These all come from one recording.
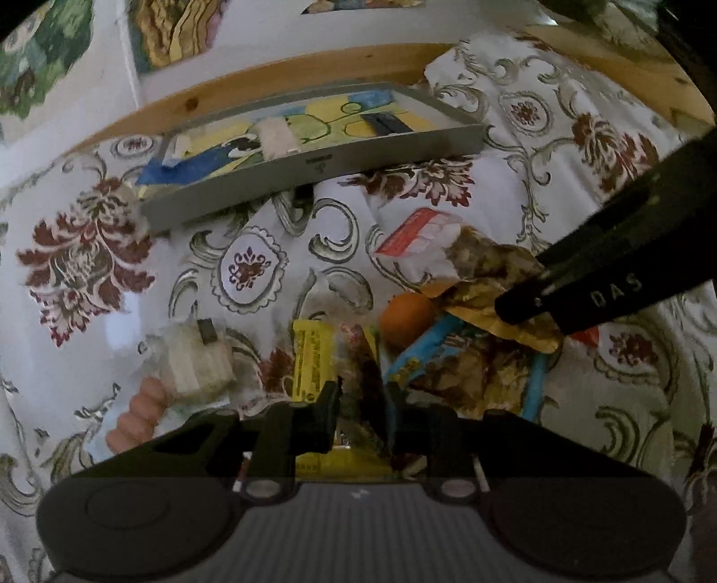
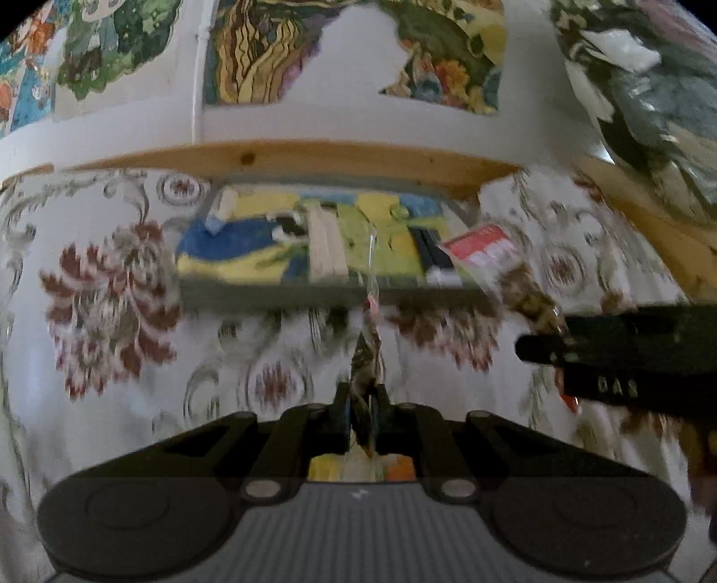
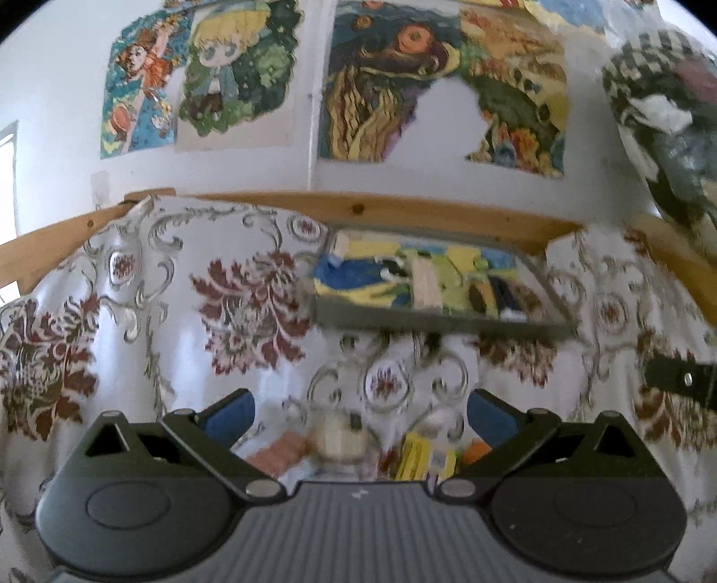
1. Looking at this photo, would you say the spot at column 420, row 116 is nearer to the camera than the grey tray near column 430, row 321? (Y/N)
N
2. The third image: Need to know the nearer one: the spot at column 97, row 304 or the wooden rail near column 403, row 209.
spot at column 97, row 304
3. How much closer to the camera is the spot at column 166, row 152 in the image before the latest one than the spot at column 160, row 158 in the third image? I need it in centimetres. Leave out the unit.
19.1
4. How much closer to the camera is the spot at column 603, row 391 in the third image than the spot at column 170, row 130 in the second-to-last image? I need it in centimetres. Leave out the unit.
8.0
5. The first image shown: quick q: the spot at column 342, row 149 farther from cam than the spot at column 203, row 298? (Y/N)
Y
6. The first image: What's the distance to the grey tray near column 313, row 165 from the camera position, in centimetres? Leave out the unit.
27.3
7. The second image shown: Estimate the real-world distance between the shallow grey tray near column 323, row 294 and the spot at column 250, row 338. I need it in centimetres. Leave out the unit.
8.0
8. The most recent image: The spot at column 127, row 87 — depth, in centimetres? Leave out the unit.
49.7
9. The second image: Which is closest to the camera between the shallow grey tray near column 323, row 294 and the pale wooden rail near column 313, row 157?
shallow grey tray
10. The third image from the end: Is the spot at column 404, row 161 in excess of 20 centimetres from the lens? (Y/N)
Y
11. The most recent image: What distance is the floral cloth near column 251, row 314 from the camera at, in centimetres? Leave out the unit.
37.4
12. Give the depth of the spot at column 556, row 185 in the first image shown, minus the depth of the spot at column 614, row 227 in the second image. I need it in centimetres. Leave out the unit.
-6.4
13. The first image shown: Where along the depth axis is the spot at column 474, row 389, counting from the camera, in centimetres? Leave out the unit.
17.0
